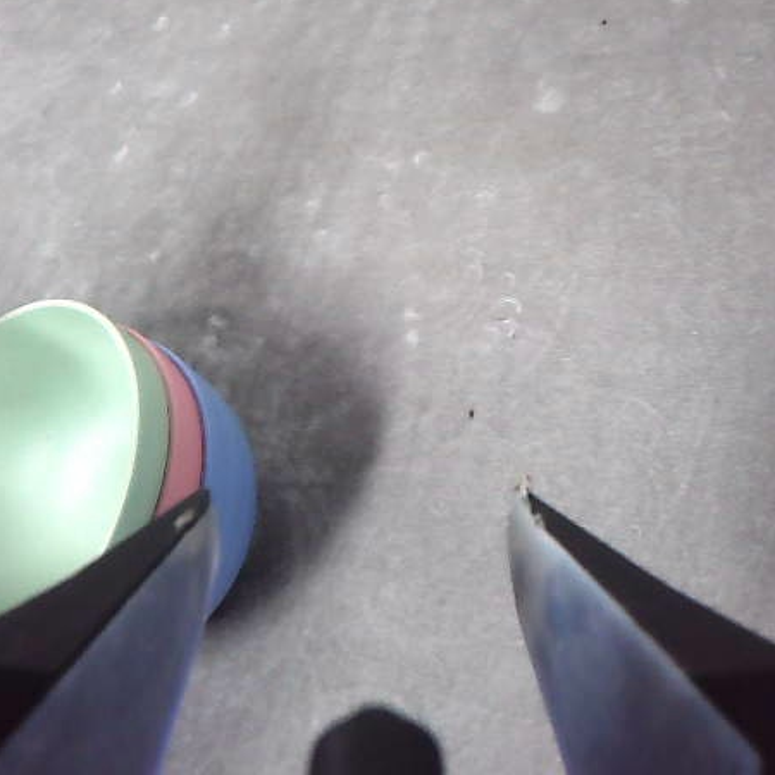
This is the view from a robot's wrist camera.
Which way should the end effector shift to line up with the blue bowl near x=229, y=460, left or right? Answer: Left.
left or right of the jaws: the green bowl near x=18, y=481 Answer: Left.
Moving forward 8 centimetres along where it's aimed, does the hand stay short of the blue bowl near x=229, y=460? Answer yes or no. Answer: Yes.
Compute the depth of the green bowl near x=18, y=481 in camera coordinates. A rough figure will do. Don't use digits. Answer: Thirty-four centimetres.
